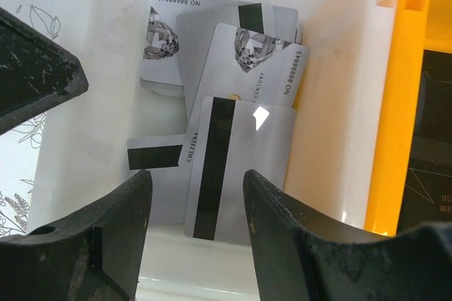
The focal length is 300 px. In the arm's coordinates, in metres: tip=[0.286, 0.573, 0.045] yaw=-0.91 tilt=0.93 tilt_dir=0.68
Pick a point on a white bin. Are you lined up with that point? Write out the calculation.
White bin: at (79, 180)
Spot straight below the gripper: (198, 173)
Error right in the picture ≈ -0.074 m
Error up in the picture ≈ -0.006 m
Picture right, in the arm's axes = (cos(yaw), sin(yaw)) = (cos(-0.91), sin(-0.91)) = (0.614, -0.790)
Picture up, in the arm's axes = (-sin(yaw), cos(yaw)) = (0.790, 0.614)
Move = error right · picture right + error up · picture up = -0.074 · (0.614, -0.790) + (-0.006) · (0.790, 0.614) = (-0.050, 0.055) m
New position = tip + move = (0.286, 0.573) + (-0.050, 0.055) = (0.236, 0.628) m
Length of the move = √((-0.050)² + 0.055²) = 0.074 m
Lined up (within 0.02 m)? 0.074 ≥ 0.02, so no
